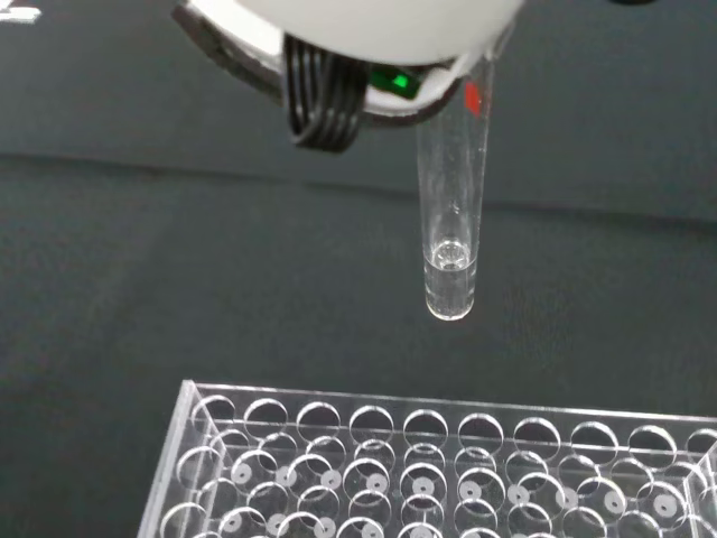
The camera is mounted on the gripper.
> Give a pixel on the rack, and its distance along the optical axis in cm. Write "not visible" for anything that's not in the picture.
(448, 465), 36cm
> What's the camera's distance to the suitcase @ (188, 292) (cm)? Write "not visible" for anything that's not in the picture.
not visible
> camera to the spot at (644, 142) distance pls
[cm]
51cm
